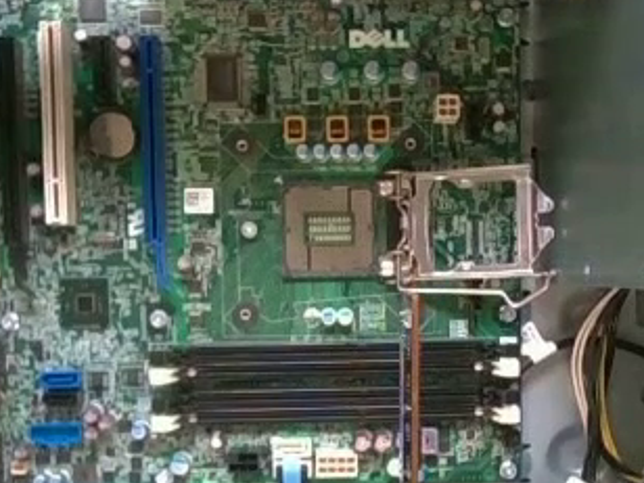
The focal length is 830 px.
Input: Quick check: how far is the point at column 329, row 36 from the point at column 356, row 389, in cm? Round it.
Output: 16 cm
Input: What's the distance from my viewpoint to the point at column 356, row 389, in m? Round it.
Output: 0.36 m
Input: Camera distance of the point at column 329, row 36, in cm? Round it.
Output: 38 cm
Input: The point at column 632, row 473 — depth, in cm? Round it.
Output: 35 cm
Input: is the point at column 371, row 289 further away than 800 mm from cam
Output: no
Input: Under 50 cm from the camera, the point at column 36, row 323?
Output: yes
